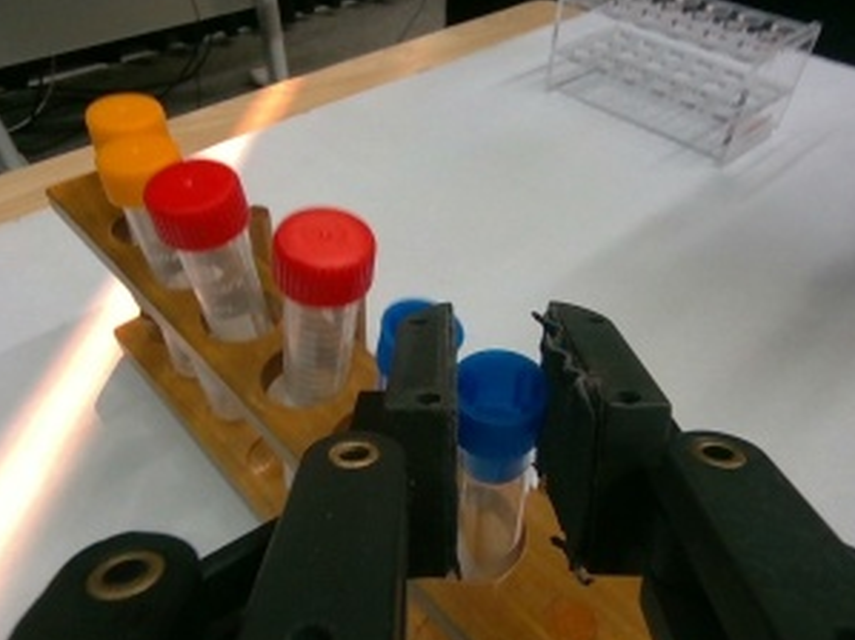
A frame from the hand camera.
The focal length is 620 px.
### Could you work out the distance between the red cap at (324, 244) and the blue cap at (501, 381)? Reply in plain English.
Straight line: 51 mm.

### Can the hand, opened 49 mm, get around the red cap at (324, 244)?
Yes

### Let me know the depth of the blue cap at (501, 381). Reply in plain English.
Maybe 95 mm.

